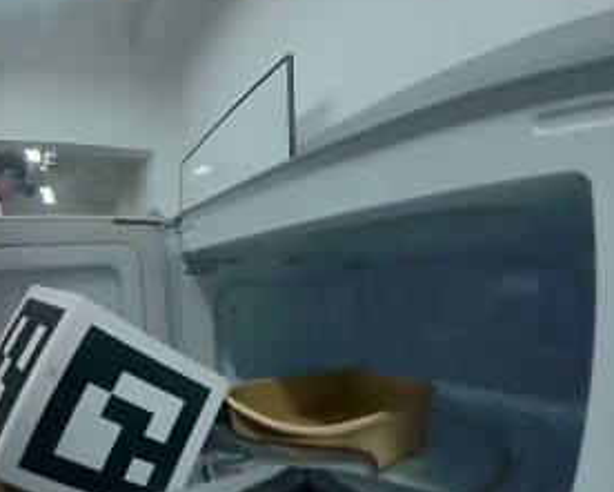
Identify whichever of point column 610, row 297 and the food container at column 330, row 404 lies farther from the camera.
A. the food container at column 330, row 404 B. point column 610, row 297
A.
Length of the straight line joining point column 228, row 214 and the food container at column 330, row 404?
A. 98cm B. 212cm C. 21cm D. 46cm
C.
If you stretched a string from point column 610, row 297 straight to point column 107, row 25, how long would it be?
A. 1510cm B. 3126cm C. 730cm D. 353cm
D.
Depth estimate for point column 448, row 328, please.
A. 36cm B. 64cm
A.
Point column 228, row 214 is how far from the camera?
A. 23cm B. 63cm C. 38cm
A.
